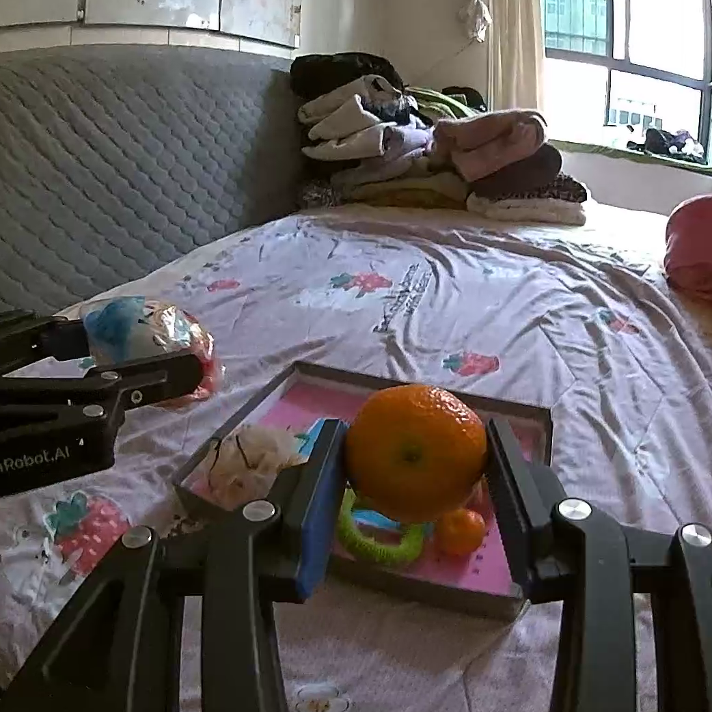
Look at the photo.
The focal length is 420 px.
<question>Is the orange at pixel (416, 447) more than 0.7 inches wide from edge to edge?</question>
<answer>Yes</answer>
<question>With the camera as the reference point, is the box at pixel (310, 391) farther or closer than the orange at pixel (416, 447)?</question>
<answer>farther</answer>
